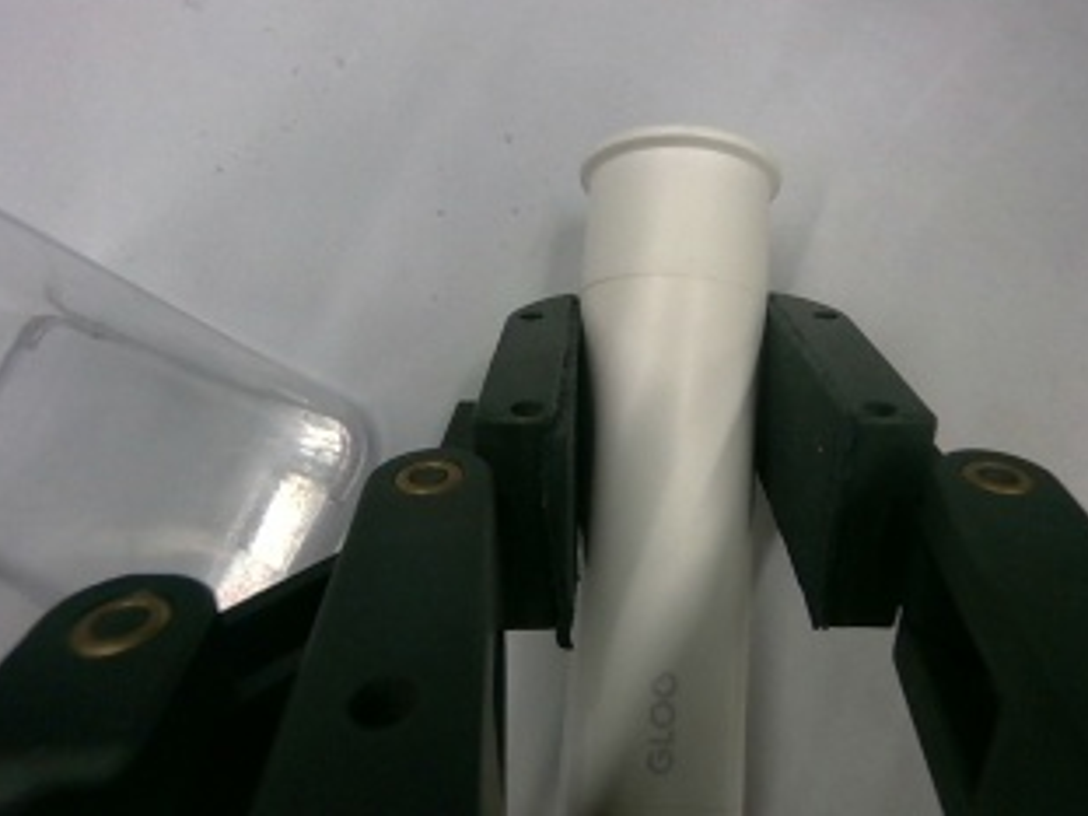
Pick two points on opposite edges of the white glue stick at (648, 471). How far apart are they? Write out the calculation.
Real size ~ 1.7 cm
Edge pixels: (595, 469), (748, 475)
Apparent size = sqrt((748 - 595)**2 + (475 - 469)**2) = 153 px
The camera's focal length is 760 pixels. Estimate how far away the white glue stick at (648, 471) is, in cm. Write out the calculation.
Depth = focal length * real size / apparent size = 760 * 1.7 / 153 = 8.4 cm
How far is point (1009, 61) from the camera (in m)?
0.120
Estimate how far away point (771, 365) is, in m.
0.087
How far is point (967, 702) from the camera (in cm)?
6.1
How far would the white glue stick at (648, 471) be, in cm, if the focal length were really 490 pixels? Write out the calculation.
Depth = focal length * real size / apparent size = 490 * 1.7 / 153 = 5.4 cm
